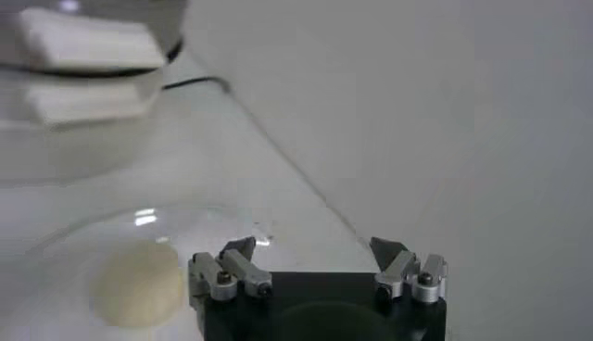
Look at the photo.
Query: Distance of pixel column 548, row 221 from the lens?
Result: approximately 35.1 centimetres
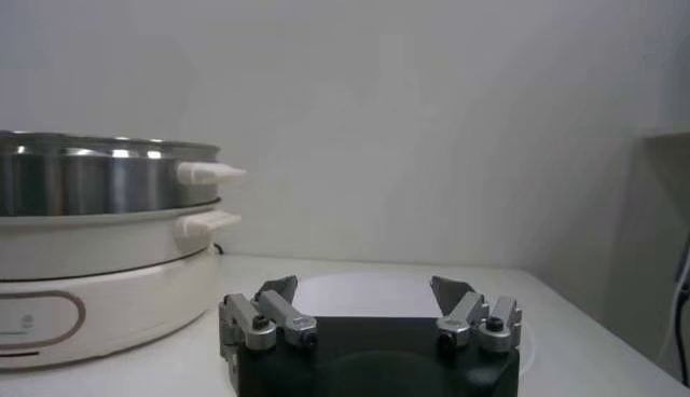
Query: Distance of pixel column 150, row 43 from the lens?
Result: approximately 73.7 centimetres
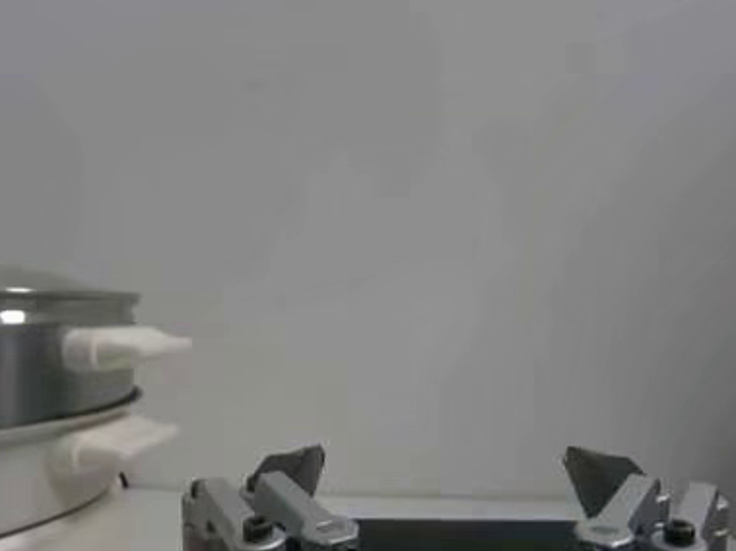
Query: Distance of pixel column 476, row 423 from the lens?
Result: approximately 71.7 centimetres
